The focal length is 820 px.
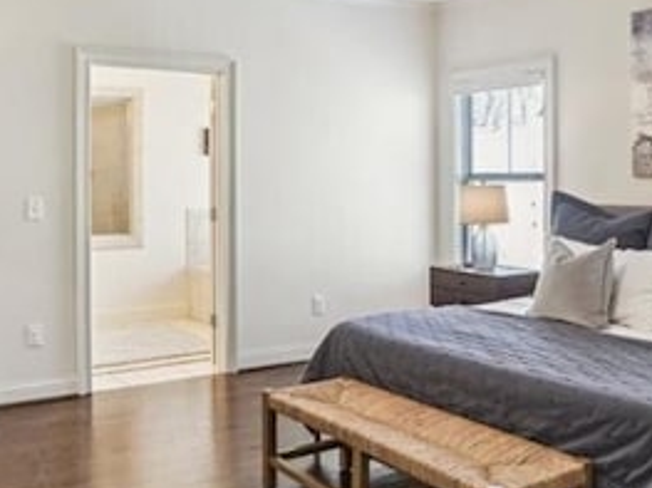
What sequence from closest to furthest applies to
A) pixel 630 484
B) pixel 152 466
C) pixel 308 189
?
1. pixel 630 484
2. pixel 152 466
3. pixel 308 189

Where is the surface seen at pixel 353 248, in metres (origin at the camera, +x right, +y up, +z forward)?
(0.19, -0.02, 5.93)

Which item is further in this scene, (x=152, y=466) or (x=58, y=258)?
(x=58, y=258)

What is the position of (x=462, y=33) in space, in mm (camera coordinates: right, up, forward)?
(993, 1551, 5928)

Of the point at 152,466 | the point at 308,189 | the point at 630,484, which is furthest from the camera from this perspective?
the point at 308,189

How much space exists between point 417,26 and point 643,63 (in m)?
1.88

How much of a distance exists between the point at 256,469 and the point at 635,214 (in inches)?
97.1

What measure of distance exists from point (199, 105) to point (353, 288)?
275cm

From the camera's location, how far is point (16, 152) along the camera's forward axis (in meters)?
4.50

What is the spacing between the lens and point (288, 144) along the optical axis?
218 inches

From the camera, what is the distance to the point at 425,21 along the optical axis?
6.11 meters

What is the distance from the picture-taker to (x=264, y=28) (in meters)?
5.34

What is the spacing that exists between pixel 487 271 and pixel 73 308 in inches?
102

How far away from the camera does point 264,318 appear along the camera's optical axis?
5.54 metres

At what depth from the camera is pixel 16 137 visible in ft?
14.7

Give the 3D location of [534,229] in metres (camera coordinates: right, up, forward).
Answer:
(1.39, 0.11, 5.57)

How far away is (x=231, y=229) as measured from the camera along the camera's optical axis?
17.4 ft

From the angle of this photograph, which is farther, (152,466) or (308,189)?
(308,189)

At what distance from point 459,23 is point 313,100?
4.18 feet

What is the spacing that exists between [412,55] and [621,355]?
344 cm

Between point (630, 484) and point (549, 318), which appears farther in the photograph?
point (549, 318)

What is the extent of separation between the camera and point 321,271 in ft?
19.0

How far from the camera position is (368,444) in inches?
112
